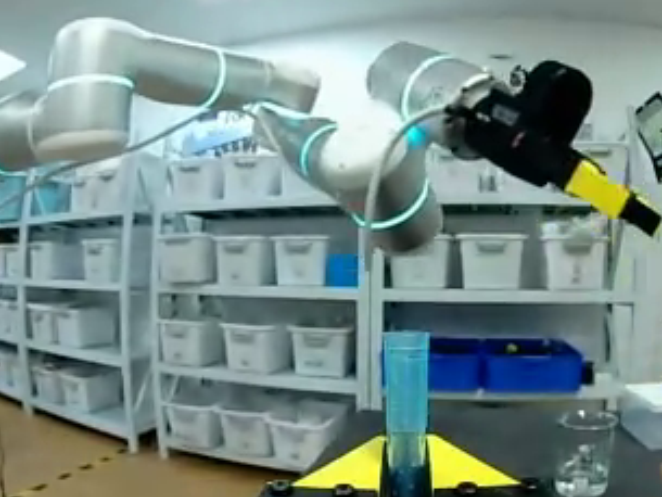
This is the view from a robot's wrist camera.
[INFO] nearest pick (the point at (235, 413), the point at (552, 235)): the point at (552, 235)
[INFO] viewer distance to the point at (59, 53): 0.49 meters
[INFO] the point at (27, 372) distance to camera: 2.74 meters
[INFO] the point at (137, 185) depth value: 2.52 meters
